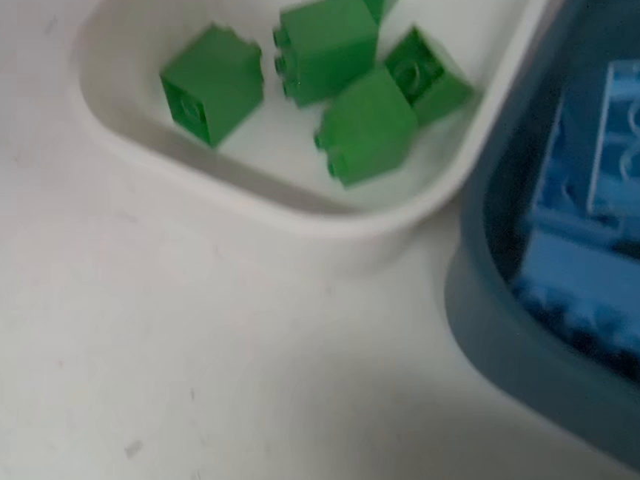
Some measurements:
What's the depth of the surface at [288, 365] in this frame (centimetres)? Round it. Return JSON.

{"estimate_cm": 21}

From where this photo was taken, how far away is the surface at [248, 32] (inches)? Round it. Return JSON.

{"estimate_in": 12}

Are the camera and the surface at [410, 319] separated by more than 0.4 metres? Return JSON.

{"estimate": false}

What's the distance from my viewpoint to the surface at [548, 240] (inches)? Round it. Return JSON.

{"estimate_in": 8}

